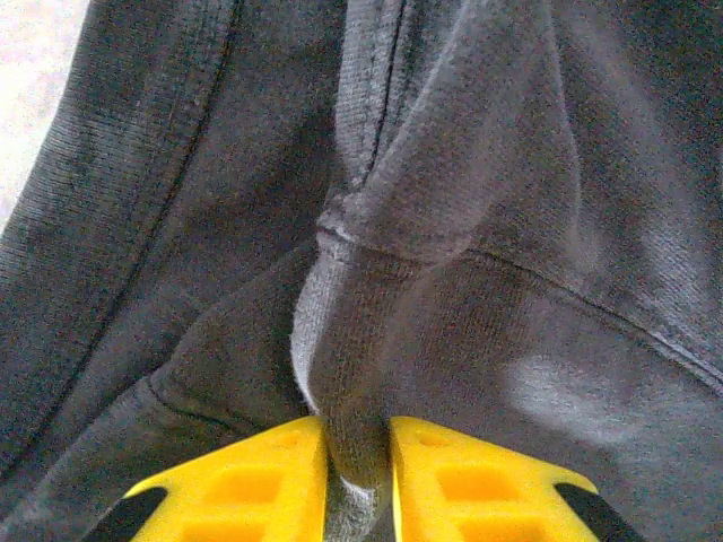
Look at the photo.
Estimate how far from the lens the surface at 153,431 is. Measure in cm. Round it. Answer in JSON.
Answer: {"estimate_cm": 8}
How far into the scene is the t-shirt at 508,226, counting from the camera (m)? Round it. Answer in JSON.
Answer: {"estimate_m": 0.09}
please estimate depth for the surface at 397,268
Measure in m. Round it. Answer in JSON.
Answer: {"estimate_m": 0.07}
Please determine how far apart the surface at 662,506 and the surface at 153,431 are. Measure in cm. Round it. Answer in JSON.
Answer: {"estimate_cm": 13}
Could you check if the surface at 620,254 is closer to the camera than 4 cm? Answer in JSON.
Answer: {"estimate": false}
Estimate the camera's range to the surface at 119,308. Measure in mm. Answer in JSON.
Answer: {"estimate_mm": 95}
